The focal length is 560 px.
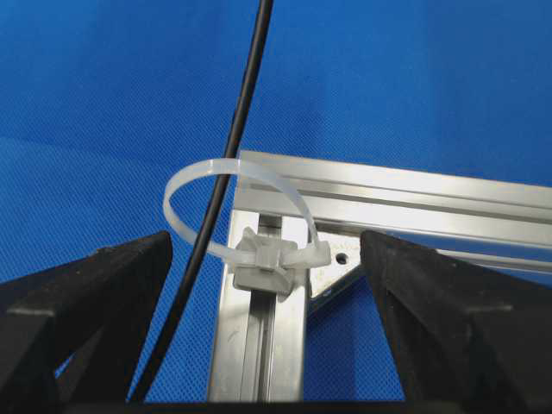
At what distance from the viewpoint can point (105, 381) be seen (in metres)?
0.120

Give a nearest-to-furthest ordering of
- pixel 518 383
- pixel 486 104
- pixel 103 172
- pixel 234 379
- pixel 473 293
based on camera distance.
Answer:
pixel 518 383 → pixel 473 293 → pixel 234 379 → pixel 103 172 → pixel 486 104

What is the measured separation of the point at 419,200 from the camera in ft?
0.692

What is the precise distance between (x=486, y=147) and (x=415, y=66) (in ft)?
0.193

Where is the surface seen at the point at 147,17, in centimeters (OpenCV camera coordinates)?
(-6.7, -10.5, 29.8)

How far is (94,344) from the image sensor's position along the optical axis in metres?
0.126

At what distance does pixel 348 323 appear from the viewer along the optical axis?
0.694 ft

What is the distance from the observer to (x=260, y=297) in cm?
18.5

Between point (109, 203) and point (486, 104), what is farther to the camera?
point (486, 104)

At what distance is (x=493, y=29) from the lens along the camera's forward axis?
0.315m

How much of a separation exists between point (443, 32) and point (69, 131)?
0.673 feet

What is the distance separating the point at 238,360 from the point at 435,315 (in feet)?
0.257

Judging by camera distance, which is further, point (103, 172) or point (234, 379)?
point (103, 172)

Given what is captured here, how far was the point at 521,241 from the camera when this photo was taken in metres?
0.204

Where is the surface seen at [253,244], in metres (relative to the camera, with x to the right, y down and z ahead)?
(-0.006, 0.010, 0.188)

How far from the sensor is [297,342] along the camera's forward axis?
176mm

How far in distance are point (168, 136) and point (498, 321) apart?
19.2 cm

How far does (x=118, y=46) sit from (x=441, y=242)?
0.613ft

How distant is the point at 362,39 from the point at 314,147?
82mm

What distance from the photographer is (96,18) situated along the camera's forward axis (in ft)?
0.966

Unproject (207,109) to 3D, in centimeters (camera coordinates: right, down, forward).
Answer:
(-3.1, -5.0, 26.6)

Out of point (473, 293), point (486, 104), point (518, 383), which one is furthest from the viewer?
point (486, 104)

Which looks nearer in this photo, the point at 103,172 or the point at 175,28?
the point at 103,172
